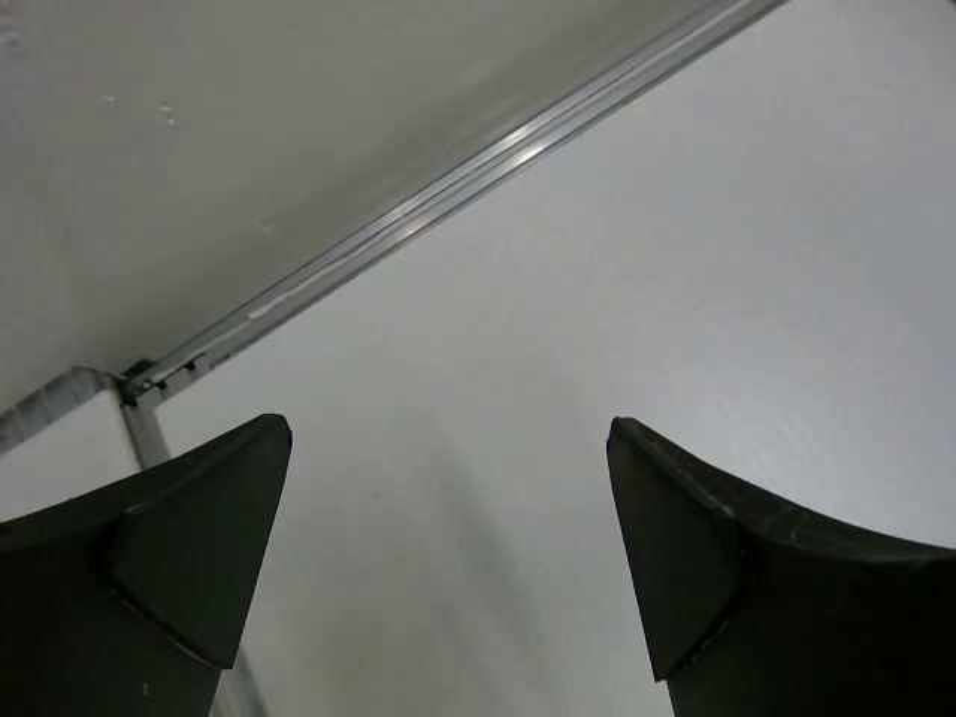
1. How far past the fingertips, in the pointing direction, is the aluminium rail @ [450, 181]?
0.320 m
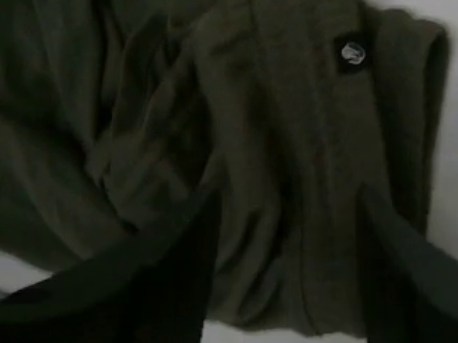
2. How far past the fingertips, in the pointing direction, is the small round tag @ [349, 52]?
0.113 m
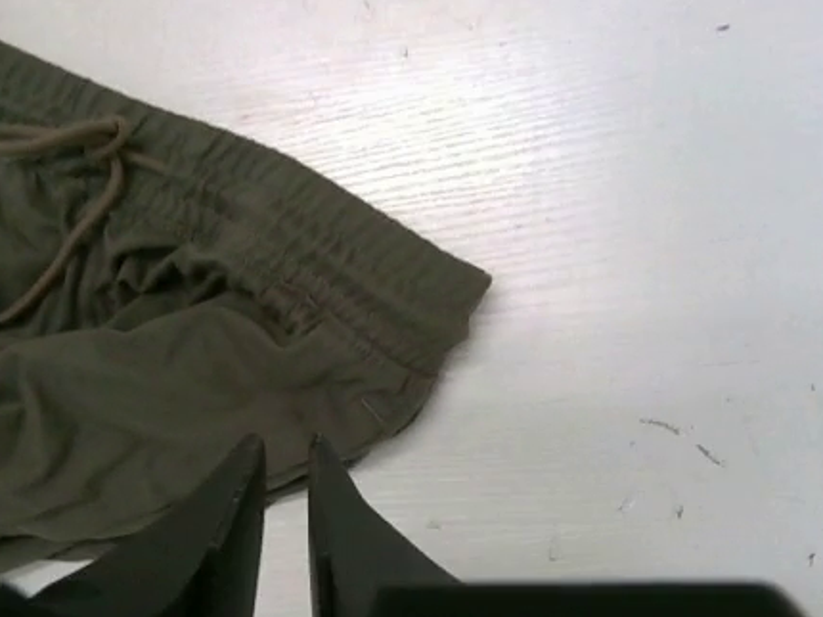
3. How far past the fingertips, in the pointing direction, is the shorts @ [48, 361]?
0.124 m
